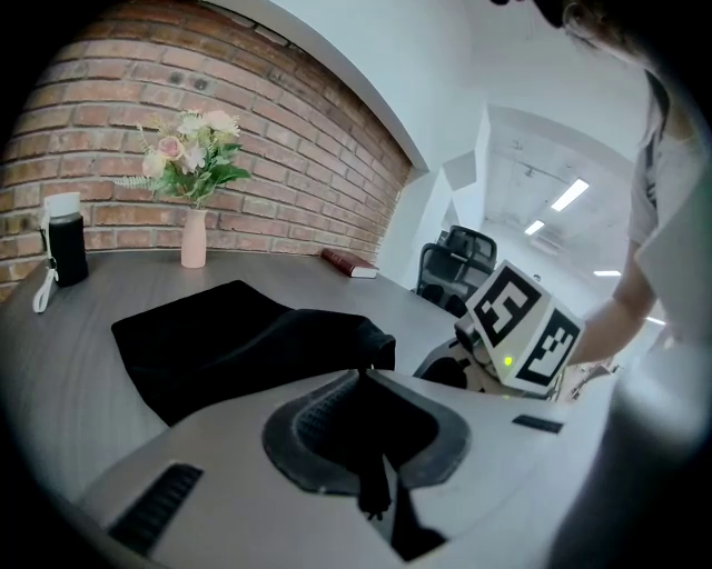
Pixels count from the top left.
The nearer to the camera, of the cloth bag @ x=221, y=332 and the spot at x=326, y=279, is the cloth bag @ x=221, y=332.
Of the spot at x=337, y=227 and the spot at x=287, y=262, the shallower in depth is the spot at x=287, y=262.
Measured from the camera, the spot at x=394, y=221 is 1.027 m away.
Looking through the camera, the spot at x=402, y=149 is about 0.794 m away.
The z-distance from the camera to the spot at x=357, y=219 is 0.823 m.
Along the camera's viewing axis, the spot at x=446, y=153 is 0.775 m out.
